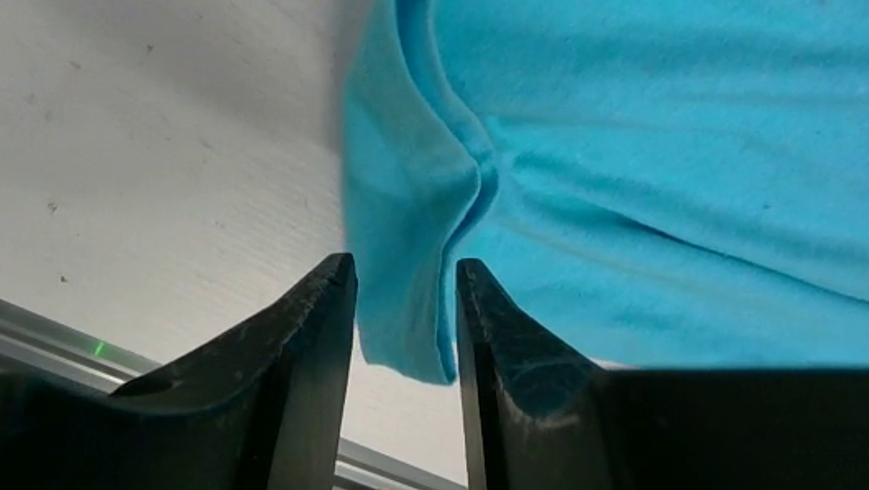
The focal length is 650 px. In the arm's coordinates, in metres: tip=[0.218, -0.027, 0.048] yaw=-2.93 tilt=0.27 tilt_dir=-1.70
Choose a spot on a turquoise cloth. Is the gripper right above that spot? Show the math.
Turquoise cloth: at (656, 84)
Spot straight below the gripper: (396, 192)
Error right in the picture ≈ 0.067 m
Error up in the picture ≈ 0.028 m
Picture right, in the arm's axes = (cos(yaw), sin(yaw)) = (cos(-2.93), sin(-2.93)) = (-0.978, -0.210)
Picture up, in the arm's axes = (-sin(yaw), cos(yaw)) = (0.210, -0.978)
Move = error right · picture right + error up · picture up = 0.067 · (-0.978, -0.210) + 0.028 · (0.210, -0.978) = (-0.060, -0.041) m
Goal = tip + move = (0.218, -0.027) + (-0.060, -0.041) = (0.158, -0.068) m
Length of the move = √((-0.060)² + (-0.041)²) = 0.073 m
Lined up (within 0.02 m)? 0.073 ≥ 0.02, so no
